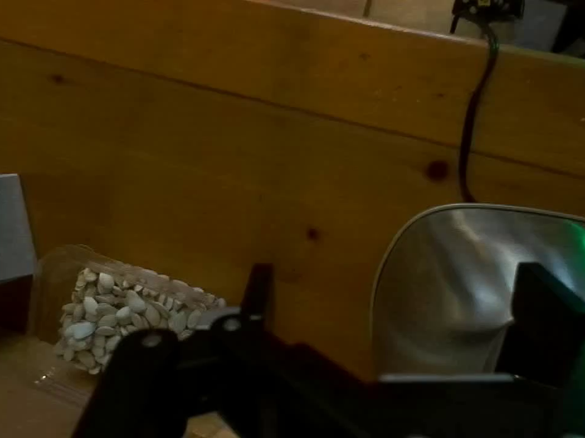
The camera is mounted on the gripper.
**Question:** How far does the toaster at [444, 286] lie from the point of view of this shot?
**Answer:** 31.7cm

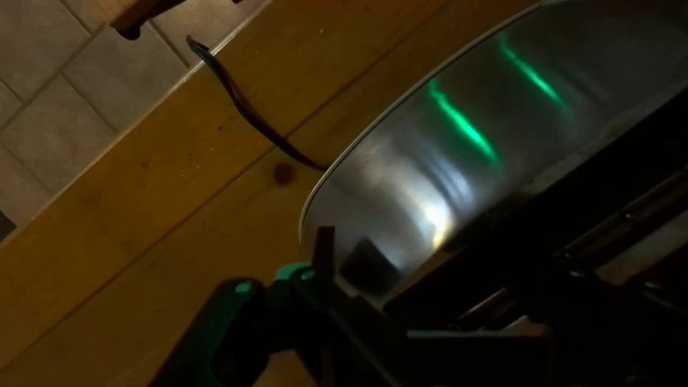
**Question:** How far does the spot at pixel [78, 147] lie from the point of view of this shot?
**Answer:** 116.3cm

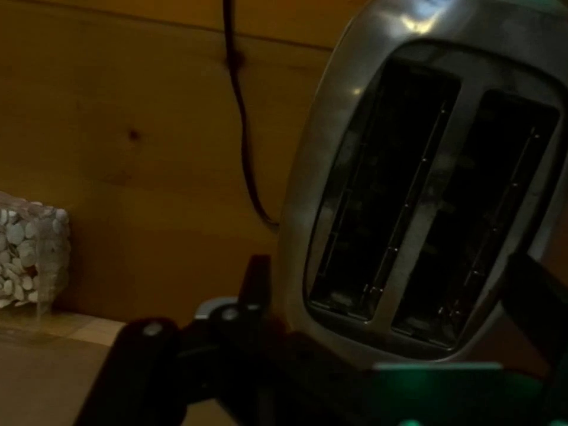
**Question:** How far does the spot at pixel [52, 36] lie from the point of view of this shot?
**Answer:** 41.1cm

